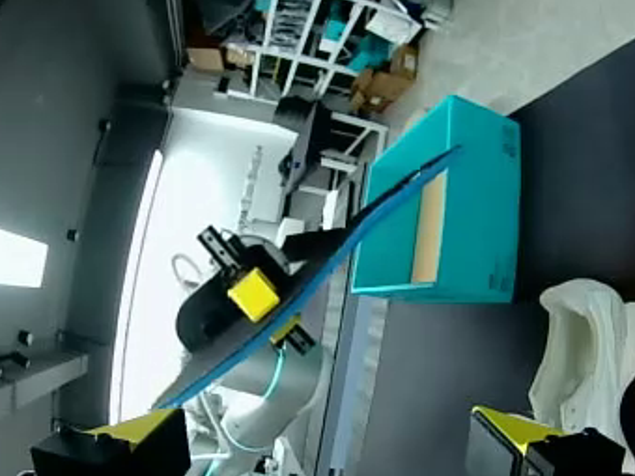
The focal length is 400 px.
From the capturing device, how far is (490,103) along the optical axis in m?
2.053

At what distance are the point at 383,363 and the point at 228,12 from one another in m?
3.234

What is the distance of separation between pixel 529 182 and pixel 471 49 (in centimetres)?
230.2

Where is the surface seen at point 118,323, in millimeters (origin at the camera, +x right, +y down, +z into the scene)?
(-2510, 1032, 4406)

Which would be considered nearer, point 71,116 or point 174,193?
point 71,116

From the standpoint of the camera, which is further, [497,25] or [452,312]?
[497,25]

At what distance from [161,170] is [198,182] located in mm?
552

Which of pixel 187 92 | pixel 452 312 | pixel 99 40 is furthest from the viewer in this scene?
pixel 187 92

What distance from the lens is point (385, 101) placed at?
12.541ft

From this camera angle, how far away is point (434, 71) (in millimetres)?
2910

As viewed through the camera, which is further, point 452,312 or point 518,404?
point 452,312

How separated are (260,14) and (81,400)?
4.993 meters

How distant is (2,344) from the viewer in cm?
277.7

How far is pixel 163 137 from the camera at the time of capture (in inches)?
192.97

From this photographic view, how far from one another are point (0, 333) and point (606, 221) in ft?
13.792

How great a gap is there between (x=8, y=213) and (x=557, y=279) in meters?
3.921

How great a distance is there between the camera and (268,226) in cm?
424.6

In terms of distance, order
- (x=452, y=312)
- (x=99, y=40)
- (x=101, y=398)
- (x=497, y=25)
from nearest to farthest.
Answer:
1. (x=452, y=312)
2. (x=497, y=25)
3. (x=99, y=40)
4. (x=101, y=398)

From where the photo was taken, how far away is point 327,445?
129.2 cm

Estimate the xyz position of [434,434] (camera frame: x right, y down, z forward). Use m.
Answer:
(0.214, 0.357, 0.632)

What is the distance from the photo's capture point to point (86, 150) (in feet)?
13.869

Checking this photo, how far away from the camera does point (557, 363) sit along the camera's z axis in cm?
32.6

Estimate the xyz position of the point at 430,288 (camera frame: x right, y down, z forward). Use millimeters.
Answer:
(154, 68, 517)
